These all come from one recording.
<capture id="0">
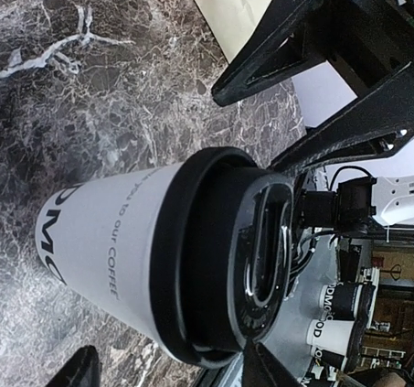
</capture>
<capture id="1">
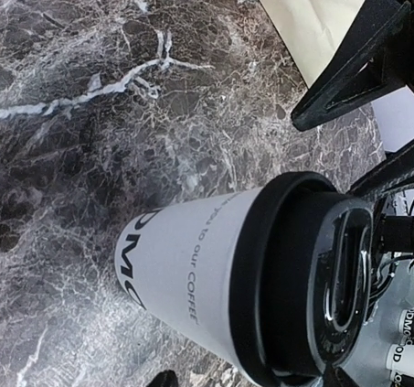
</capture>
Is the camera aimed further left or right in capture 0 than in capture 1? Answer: right
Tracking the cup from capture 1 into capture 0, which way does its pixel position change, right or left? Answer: left
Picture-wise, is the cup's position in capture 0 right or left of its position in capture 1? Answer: left
